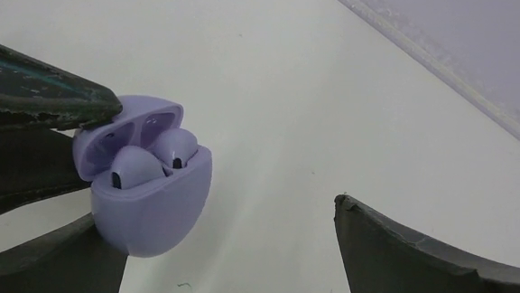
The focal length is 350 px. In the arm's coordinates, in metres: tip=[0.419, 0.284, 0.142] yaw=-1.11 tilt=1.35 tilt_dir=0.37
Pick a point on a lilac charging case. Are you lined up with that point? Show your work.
Lilac charging case: pixel (153, 192)
Going straight down, the gripper lands at: (170, 255)
Error right in the image ≈ -0.038 m
Error up in the image ≈ -0.011 m (as if seen from straight overhead; perspective puts the point's pixel above the landing spot)
Image right, in the arm's axes = (cos(yaw), sin(yaw)) = (cos(-1.11), sin(-1.11)) = (0.445, -0.896)
Image up, in the arm's axes = (-sin(yaw), cos(yaw)) = (0.896, 0.445)
Move = error right × image right + error up × image up = -0.038 × (0.445, -0.896) + (-0.011) × (0.896, 0.445) = (-0.027, 0.029) m
New position = tip + move = (0.419, 0.284) + (-0.027, 0.029) = (0.392, 0.313) m
Length of the move = √((-0.027)² + 0.029²) = 0.040 m
Lined up (within 0.02 m)? 0.040 ≥ 0.02, so no
